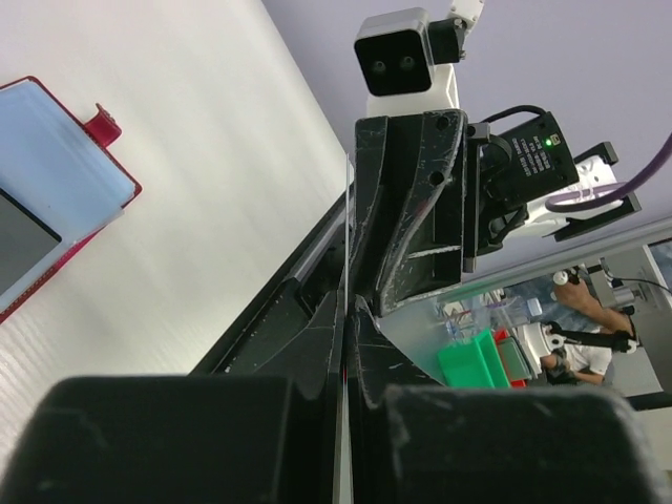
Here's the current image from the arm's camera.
[request] Which is the closer of the two, the spot at pixel column 463, row 288 or the spot at pixel column 549, row 125?
[reply] spot at pixel column 549, row 125
[request] Can you estimate how far the spot at pixel column 72, row 147 is from the spot at pixel column 625, row 127? I need it in meters.
[reply] 0.754
[request] Is the spot at pixel column 560, row 209 farther from the camera than the spot at pixel column 625, row 127, or is it the other way around?
[reply] spot at pixel column 625, row 127
[request] How far apart are the spot at pixel column 560, row 209 and the spot at pixel column 510, row 67 in real space, point to point? I need it in meters.
[reply] 0.347
[request] distance camera the spot at pixel column 5, row 129
I need it in meters.
[reply] 0.251
[request] Does the spot at pixel column 72, row 147 sit beyond the 0.4 m mark from the camera? True or false?
[reply] False
